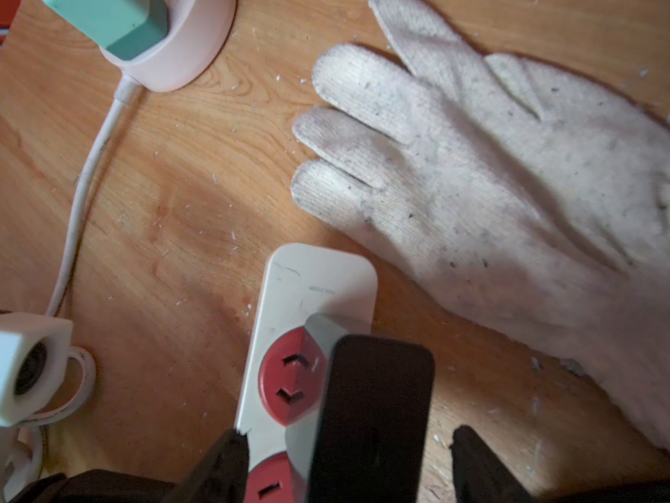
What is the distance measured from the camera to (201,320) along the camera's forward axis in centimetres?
20.0

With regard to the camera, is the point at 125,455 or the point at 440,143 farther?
the point at 125,455

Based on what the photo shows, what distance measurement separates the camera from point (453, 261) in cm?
13.7

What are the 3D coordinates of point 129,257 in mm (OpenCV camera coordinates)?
(-142, 4, 235)

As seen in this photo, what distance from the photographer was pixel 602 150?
116 millimetres

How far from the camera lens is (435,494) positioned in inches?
5.32

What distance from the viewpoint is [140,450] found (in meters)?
0.204

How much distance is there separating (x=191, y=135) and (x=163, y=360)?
5.43 inches

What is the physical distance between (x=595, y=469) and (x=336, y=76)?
19.6cm

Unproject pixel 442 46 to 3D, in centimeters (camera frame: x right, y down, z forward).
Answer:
(4.8, -8.5, 14.6)

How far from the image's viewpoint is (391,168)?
15.3 cm

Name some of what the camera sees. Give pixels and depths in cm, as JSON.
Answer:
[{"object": "black plug", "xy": [366, 445], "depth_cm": 7.2}]

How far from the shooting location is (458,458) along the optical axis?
0.310 feet

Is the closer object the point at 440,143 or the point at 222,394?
the point at 440,143

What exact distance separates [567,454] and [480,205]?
0.094 meters

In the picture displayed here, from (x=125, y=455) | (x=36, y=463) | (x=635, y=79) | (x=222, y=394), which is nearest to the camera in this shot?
(x=635, y=79)

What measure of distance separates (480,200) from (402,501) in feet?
0.328

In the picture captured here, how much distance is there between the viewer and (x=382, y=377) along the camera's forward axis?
7.3cm
